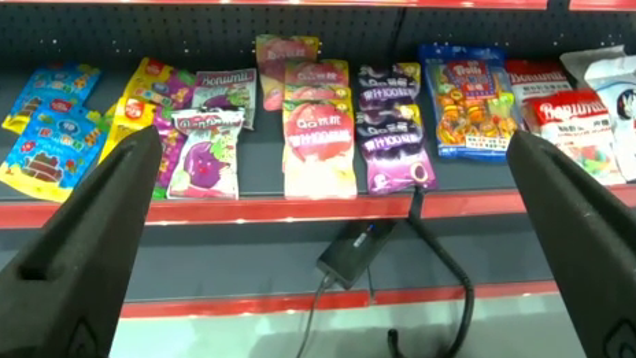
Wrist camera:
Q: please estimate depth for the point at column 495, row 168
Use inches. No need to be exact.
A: approx. 30 in
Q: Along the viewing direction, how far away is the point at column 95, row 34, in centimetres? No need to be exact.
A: approx. 75 cm
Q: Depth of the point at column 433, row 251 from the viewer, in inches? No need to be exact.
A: approx. 44 in
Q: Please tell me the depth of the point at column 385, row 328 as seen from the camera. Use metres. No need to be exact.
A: approx. 1.07 m
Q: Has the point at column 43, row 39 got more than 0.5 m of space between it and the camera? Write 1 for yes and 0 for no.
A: 1
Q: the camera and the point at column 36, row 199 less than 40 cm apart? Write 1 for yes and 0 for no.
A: 0
